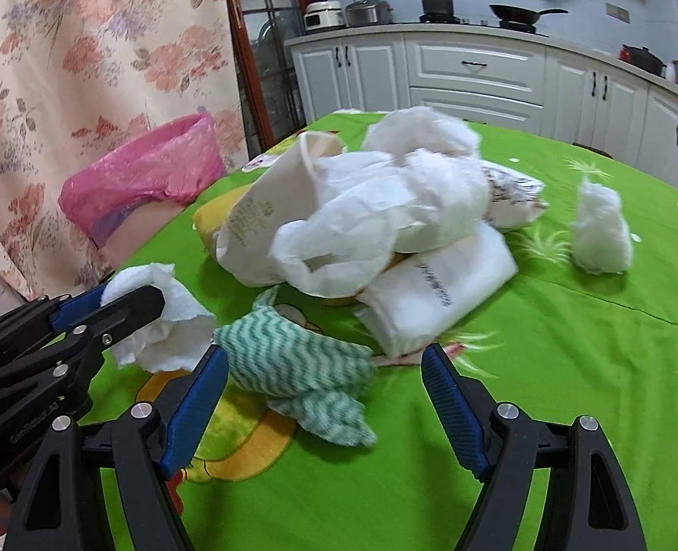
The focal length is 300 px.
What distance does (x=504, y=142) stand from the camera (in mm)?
314

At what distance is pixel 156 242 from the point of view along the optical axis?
0.876 feet

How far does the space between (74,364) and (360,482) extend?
12.5cm

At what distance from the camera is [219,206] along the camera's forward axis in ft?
0.609

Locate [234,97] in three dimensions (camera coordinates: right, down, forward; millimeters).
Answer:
(-243, -426, 606)

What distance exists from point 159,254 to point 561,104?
167.5 centimetres

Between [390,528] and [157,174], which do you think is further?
[157,174]

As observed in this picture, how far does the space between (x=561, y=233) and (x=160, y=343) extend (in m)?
0.282

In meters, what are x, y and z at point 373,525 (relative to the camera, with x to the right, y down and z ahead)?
(0.015, 0.101, 0.093)

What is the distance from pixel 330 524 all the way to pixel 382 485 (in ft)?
0.091

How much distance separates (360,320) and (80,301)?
0.158m

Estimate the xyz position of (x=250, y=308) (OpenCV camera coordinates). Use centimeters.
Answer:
(-5.6, 2.1, 18.7)

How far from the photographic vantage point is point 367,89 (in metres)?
1.536

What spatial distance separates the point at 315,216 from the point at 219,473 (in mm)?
125

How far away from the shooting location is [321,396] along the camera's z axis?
0.120 m

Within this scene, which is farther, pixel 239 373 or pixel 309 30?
pixel 309 30

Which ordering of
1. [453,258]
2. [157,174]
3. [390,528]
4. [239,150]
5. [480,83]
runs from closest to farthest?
[390,528] < [453,258] < [157,174] < [239,150] < [480,83]

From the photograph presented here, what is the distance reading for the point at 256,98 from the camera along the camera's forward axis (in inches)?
65.47

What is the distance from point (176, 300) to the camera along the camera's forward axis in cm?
14.0

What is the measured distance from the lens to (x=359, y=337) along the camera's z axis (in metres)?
0.160

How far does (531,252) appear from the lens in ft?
0.591

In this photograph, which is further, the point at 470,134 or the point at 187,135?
the point at 187,135

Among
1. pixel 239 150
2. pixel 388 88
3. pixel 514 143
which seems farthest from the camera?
pixel 388 88
